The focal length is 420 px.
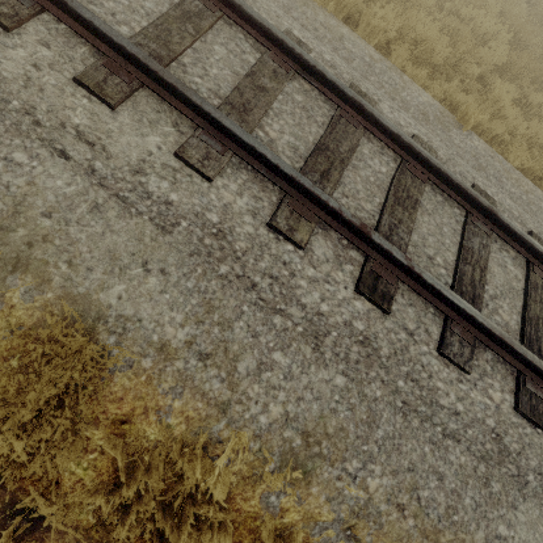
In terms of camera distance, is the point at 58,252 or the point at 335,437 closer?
the point at 58,252

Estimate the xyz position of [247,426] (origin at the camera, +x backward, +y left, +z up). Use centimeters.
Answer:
(-314, 19, -114)

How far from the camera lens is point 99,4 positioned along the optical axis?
3.65 metres

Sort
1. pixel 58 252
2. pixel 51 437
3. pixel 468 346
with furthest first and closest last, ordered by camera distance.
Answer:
pixel 468 346, pixel 58 252, pixel 51 437

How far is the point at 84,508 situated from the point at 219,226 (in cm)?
226

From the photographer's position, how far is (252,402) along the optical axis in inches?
126

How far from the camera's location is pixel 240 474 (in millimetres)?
3179

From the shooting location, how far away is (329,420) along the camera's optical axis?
3447mm

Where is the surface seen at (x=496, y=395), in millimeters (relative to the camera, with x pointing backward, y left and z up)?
(-4232, -2121, -1166)

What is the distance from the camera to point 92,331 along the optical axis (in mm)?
2879

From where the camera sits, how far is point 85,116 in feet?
10.5

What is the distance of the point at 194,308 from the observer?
10.6ft

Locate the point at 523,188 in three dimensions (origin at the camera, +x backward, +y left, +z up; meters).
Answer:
(-6.38, -3.66, 1.24)

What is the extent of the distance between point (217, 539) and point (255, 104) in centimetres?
367

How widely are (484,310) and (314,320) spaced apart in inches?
83.6

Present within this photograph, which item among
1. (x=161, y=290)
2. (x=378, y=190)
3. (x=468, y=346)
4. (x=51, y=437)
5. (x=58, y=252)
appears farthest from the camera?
(x=378, y=190)

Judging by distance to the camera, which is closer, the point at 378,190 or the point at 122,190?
the point at 122,190

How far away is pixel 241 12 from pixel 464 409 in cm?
452

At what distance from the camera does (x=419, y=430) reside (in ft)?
12.6

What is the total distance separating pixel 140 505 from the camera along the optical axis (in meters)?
2.68

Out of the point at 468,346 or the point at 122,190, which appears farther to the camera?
the point at 468,346

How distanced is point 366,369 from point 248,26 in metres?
3.71

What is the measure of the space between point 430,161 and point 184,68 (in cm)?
286
